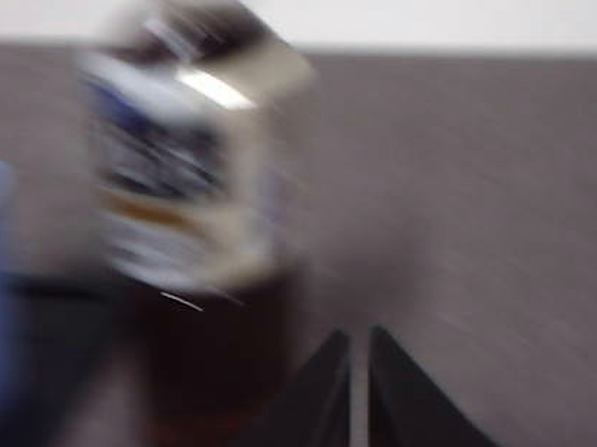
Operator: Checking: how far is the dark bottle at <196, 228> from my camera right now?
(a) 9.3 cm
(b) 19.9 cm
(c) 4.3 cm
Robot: (b)
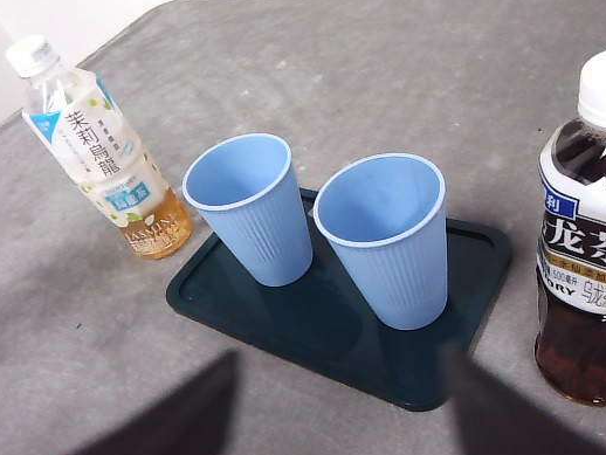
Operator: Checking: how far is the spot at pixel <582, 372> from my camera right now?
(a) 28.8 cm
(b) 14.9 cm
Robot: (a)
